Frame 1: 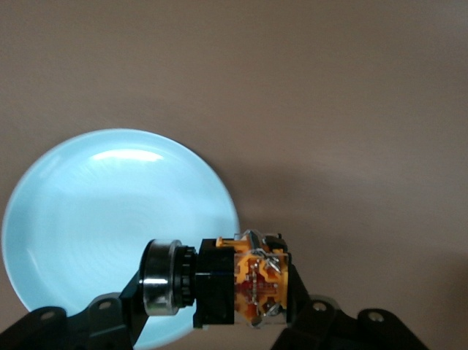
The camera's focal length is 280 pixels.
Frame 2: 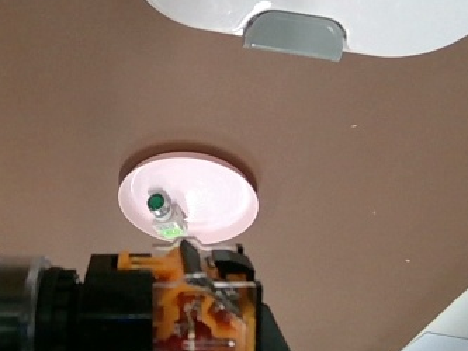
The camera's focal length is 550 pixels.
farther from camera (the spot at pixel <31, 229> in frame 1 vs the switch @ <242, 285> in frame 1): spot at pixel <31, 229> in frame 1
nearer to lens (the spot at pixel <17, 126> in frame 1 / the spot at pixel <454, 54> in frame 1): spot at pixel <17, 126> in frame 1
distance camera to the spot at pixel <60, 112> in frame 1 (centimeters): 23.3
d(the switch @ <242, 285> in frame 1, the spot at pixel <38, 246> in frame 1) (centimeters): 19.3
